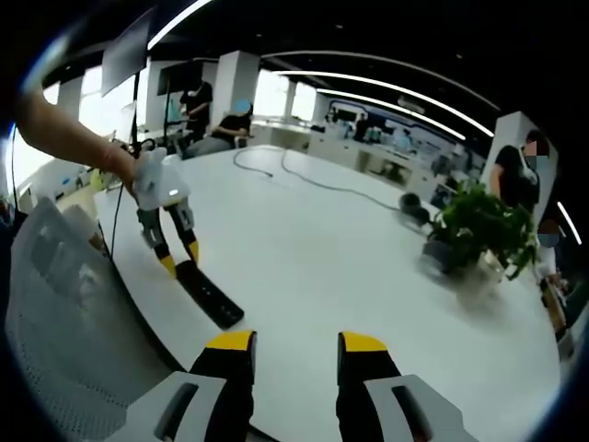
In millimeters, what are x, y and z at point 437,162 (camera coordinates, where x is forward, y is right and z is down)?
(2283, 2236, -1186)

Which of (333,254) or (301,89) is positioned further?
(301,89)

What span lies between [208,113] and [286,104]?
3.657 m

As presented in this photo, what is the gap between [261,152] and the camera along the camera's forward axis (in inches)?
41.52

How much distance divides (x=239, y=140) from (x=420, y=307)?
234.4cm

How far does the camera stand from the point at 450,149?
3860 mm

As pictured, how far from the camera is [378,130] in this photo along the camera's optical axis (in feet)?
13.992

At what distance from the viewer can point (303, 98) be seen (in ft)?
15.534

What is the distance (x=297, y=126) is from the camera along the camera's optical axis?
11.498ft

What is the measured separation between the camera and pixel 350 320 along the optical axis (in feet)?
0.924

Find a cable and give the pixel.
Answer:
[304,175]

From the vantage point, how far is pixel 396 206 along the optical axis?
0.728m

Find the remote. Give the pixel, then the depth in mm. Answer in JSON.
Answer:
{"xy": [207, 295], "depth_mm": 263}

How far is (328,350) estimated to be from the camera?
0.774 feet

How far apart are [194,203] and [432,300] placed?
64.6 centimetres

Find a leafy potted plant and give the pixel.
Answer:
[479,226]

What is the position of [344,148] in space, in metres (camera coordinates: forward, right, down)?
(2.433, 0.687, -1.235)

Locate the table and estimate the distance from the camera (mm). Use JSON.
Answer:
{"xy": [331, 249], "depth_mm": 424}

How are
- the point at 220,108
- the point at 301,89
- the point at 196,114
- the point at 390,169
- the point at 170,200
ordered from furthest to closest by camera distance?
the point at 301,89 → the point at 390,169 → the point at 220,108 → the point at 196,114 → the point at 170,200

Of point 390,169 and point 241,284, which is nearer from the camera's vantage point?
point 241,284

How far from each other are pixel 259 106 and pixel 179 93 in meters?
3.429
